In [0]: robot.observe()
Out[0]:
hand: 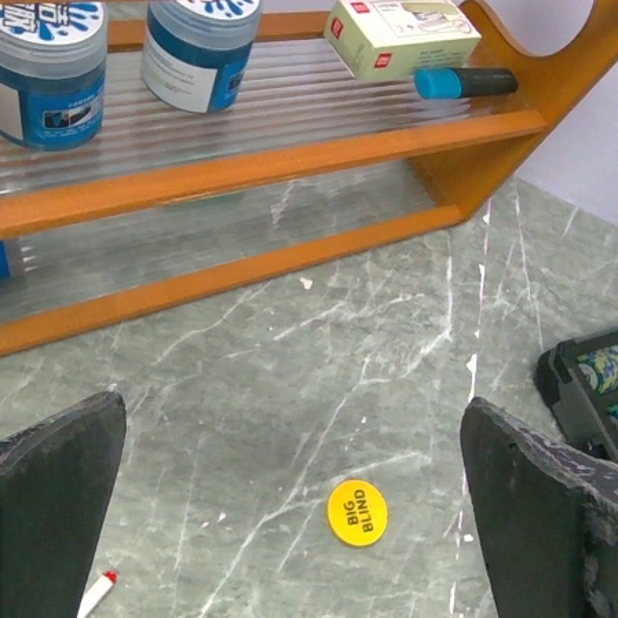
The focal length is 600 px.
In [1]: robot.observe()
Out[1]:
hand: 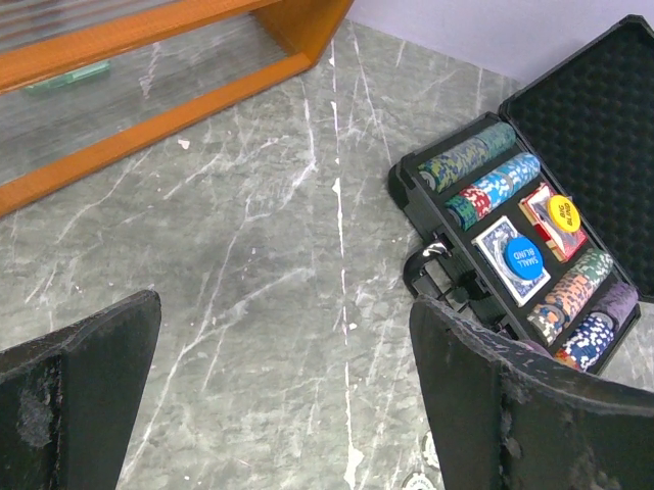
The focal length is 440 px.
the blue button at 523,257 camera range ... 49 cm
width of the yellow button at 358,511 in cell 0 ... 5 cm
